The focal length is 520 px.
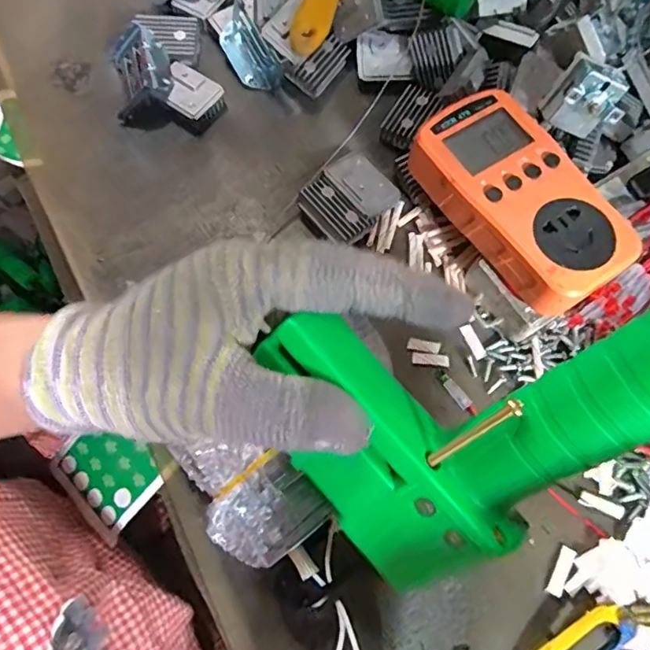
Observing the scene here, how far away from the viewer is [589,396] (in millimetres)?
159

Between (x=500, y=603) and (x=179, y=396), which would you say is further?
(x=500, y=603)

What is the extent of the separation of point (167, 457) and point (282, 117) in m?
0.238

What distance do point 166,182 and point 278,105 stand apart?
0.322ft

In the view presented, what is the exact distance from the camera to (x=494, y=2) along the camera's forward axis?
0.351 meters

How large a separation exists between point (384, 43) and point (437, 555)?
1.080 feet

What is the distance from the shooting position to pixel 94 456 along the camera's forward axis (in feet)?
0.986

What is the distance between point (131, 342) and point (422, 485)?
11.2 cm

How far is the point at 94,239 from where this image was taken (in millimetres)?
333

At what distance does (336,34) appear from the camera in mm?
365

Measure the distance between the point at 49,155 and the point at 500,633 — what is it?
0.390 metres

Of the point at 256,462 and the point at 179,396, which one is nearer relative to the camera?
the point at 179,396

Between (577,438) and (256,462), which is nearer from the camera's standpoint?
(577,438)

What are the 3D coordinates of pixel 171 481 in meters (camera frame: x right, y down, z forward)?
(-0.085, 0.086, 0.292)

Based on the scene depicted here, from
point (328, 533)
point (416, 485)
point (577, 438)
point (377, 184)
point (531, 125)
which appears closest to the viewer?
point (577, 438)

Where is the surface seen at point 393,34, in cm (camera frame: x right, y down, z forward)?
(4.9, -20.7, 36.1)

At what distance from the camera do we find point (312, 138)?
355 mm

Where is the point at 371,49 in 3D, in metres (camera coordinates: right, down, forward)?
(0.033, -0.196, 0.361)

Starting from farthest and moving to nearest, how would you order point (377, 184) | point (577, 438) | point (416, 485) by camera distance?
point (377, 184)
point (416, 485)
point (577, 438)

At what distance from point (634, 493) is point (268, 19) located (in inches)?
14.65

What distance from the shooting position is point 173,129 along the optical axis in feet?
1.136

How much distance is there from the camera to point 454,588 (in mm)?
284

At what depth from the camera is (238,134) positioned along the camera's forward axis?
1.176 ft
